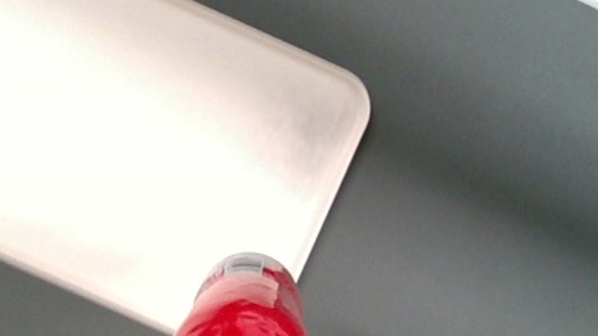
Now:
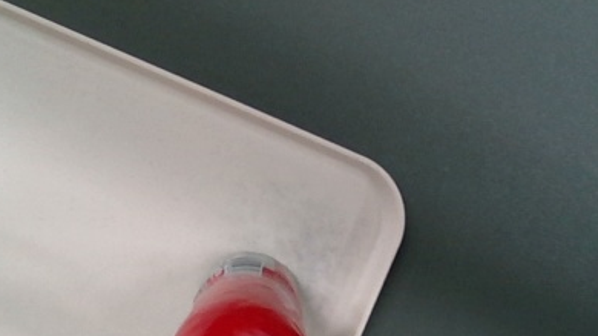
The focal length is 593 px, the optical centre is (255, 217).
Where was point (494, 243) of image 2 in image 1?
[426, 130]
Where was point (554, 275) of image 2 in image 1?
[464, 151]
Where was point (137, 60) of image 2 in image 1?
[208, 13]
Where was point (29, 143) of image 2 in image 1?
[142, 63]
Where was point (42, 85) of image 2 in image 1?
[149, 27]
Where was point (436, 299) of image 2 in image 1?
[389, 164]
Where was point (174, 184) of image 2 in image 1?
[229, 90]
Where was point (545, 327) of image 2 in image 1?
[457, 183]
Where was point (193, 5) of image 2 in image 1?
out of view
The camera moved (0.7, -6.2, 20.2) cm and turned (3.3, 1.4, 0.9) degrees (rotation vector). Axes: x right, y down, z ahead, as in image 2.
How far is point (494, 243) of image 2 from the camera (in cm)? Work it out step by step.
Same point in image 1: (426, 130)
Lens distortion: small
Corrected for the turn = (426, 130) rotated by (-3.3, -1.4, -0.9) degrees = (408, 163)
Shift in x = 408 − 494 = -86 px
Pixels from centre = 408 − 255 = 153 px
Depth = (focal length × move right − pixels from centre × move ahead) / shift = (593 × 0.7 − 153 × 20.2) / (-86) = (415.1 − 3090.6) / (-86) = -2675.5 / (-86) = 31.1 cm
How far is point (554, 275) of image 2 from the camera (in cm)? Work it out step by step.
Same point in image 1: (464, 151)
Lens distortion: small
Corrected for the turn = (464, 151) rotated by (-3.3, -1.4, -0.9) degrees = (446, 183)
Shift in x = 446 − 554 = -108 px
Pixels from centre = 446 − 255 = 191 px
Depth = (focal length × move right − pixels from centre × move ahead) / shift = (593 × 0.7 − 191 × 20.2) / (-108) = (415.1 − 3858.2) / (-108) = -3443.1 / (-108) = 31.9 cm
